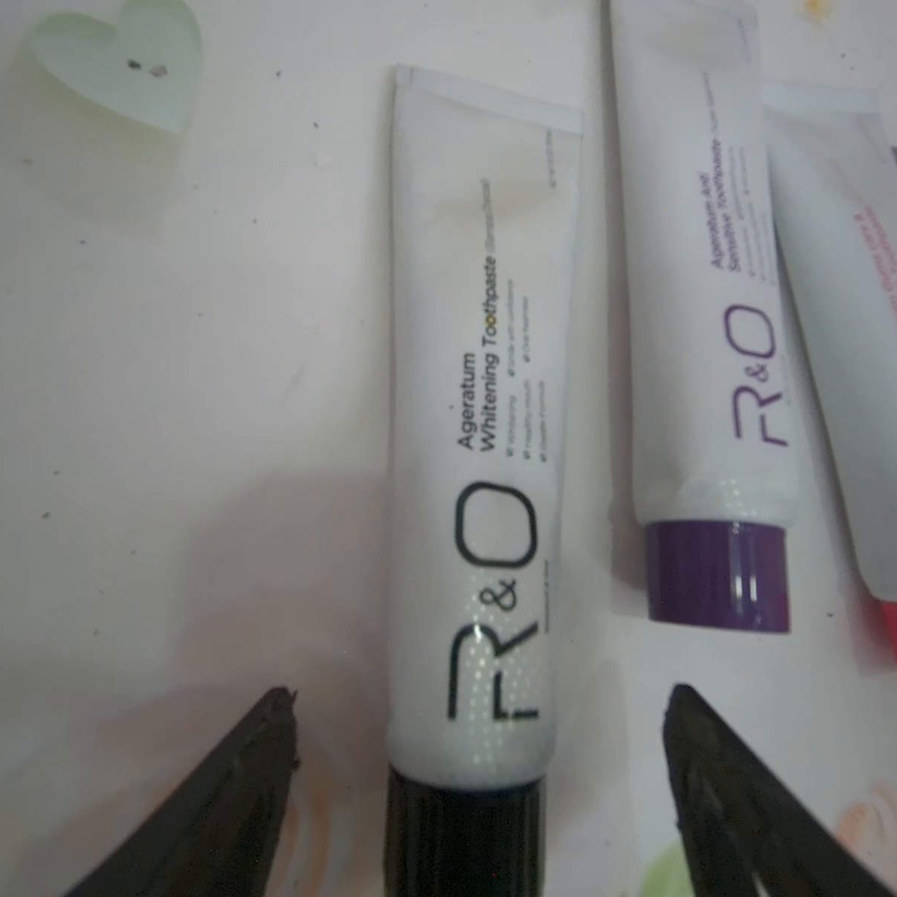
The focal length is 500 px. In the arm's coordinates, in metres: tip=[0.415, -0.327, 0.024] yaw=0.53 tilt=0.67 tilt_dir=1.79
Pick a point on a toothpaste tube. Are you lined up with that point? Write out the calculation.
Toothpaste tube: at (472, 433)
Going straight down, the gripper lands at: (491, 723)
Error right in the image ≈ -0.006 m
Error up in the image ≈ 0.051 m
Image right, in the arm's axes = (cos(yaw), sin(yaw)) = (cos(0.53), sin(0.53)) = (0.863, 0.506)
Image up, in the arm's axes = (-sin(yaw), cos(yaw)) = (-0.506, 0.863)
Move = error right · image right + error up · image up = -0.006 · (0.863, 0.506) + 0.051 · (-0.506, 0.863) = (-0.031, 0.041) m
Goal = tip + move = (0.415, -0.327) + (-0.031, 0.041) = (0.384, -0.286) m
Length of the move = √((-0.031)² + 0.041²) = 0.051 m
Lined up (within 0.02 m)? 0.051 ≥ 0.02, so no
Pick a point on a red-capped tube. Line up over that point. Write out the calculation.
Red-capped tube: at (885, 433)
Going straight down, the gripper lands at: (491, 723)
Error right in the image ≈ 0.099 m
Error up in the image ≈ 0.056 m
Image right, in the arm's axes = (cos(yaw), sin(yaw)) = (cos(0.53), sin(0.53)) = (0.863, 0.506)
Image up, in the arm's axes = (-sin(yaw), cos(yaw)) = (-0.506, 0.863)
Move = error right · image right + error up · image up = 0.099 · (0.863, 0.506) + 0.056 · (-0.506, 0.863) = (0.057, 0.098) m
Goal = tip + move = (0.415, -0.327) + (0.057, 0.098) = (0.472, -0.229) m
Length of the move = √(0.057² + 0.098²) = 0.113 m
Already lined up (within 0.02 m)? 0.113 ≥ 0.02, so no
